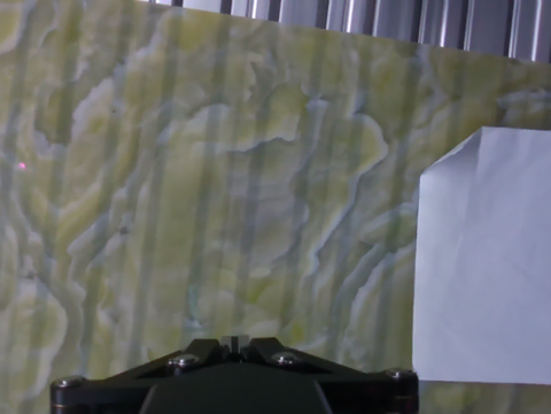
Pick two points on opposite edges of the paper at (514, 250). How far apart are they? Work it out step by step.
Actual size ~ 21.1 cm
Endpoints: (510, 382), (518, 128)
Size in pixels = sqrt((518 - 510)**2 + (382 - 128)**2) = 254 px
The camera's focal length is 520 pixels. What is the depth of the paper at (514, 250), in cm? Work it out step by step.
Distance = focal length * actual size / size in pixels = 520 * 21.1 / 254 = 43.2 cm
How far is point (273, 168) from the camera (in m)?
0.428
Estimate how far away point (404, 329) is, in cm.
43.2
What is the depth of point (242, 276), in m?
0.427
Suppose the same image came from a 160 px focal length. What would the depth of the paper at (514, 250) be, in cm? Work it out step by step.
Distance = focal length * actual size / size in pixels = 160 * 21.1 / 254 = 13.3 cm
